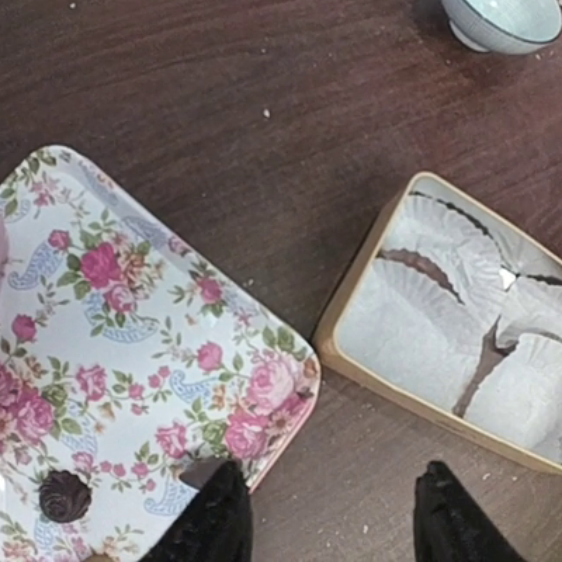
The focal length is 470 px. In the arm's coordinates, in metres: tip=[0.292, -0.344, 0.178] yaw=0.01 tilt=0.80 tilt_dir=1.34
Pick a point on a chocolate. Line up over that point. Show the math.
Chocolate: at (65, 498)
Where the gripper would land: (262, 435)
Error right in the image ≈ -0.103 m
Error up in the image ≈ -0.041 m
Image right, in the arm's axes = (cos(yaw), sin(yaw)) = (cos(0.01), sin(0.01)) = (1.000, 0.010)
Image up, in the arm's axes = (-sin(yaw), cos(yaw)) = (-0.010, 1.000)
Move = error right × image right + error up × image up = -0.103 × (1.000, 0.010) + (-0.041) × (-0.010, 1.000) = (-0.103, -0.042) m
Goal = tip + move = (0.292, -0.344) + (-0.103, -0.042) = (0.189, -0.386) m
Length of the move = √((-0.103)² + (-0.042)²) = 0.111 m
Lined up before the move (within 0.02 m)? 0.111 ≥ 0.02, so no
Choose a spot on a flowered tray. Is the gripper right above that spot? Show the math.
Flowered tray: at (136, 366)
Where the gripper would land: (262, 435)
Error right in the image ≈ -0.069 m
Error up in the image ≈ 0.034 m
Image right, in the arm's axes = (cos(yaw), sin(yaw)) = (cos(0.01), sin(0.01)) = (1.000, 0.010)
Image up, in the arm's axes = (-sin(yaw), cos(yaw)) = (-0.010, 1.000)
Move = error right × image right + error up × image up = -0.069 × (1.000, 0.010) + 0.034 × (-0.010, 1.000) = (-0.069, 0.033) m
Goal = tip + move = (0.292, -0.344) + (-0.069, 0.033) = (0.223, -0.311) m
Length of the move = √((-0.069)² + 0.033²) = 0.076 m
Lined up (within 0.02 m)? 0.076 ≥ 0.02, so no
